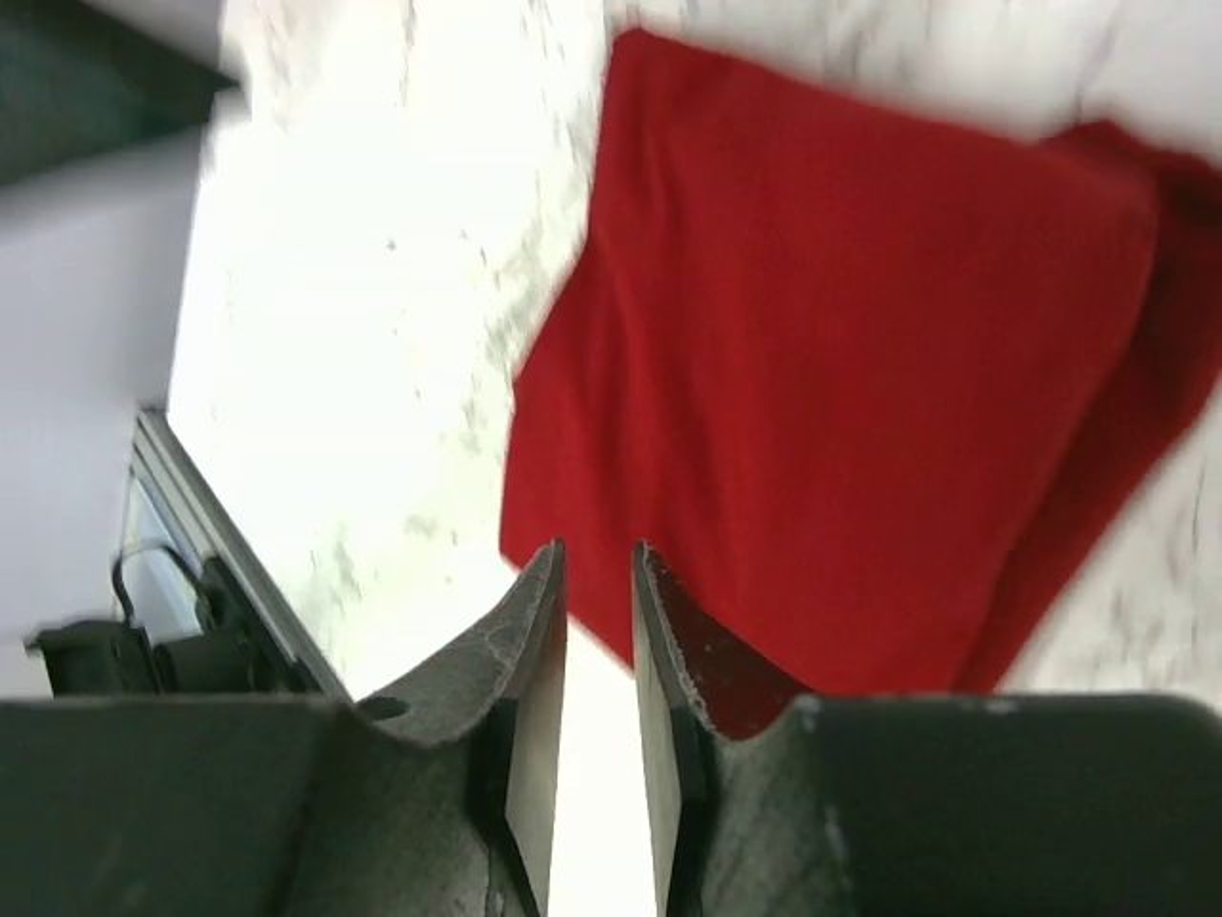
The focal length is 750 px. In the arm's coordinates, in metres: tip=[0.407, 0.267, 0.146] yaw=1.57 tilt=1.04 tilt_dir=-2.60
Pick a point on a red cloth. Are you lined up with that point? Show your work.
Red cloth: at (863, 358)
Spot straight below the gripper: (826, 518)
Error right in the image ≈ 0.009 m
Error up in the image ≈ 0.049 m
Image right, in the arm's axes = (cos(yaw), sin(yaw)) = (cos(1.57), sin(1.57)) = (0.001, 1.000)
Image up, in the arm's axes = (-sin(yaw), cos(yaw)) = (-1.000, 0.001)
Move = error right * image right + error up * image up = 0.009 * (0.001, 1.000) + 0.049 * (-1.000, 0.001) = (-0.049, 0.009) m
New position = tip + move = (0.407, 0.267) + (-0.049, 0.009) = (0.358, 0.276) m
Length of the move = sqrt((-0.049)^2 + 0.009^2) = 0.050 m
Lined up (within 0.02 m)? 0.050 >= 0.02, so no
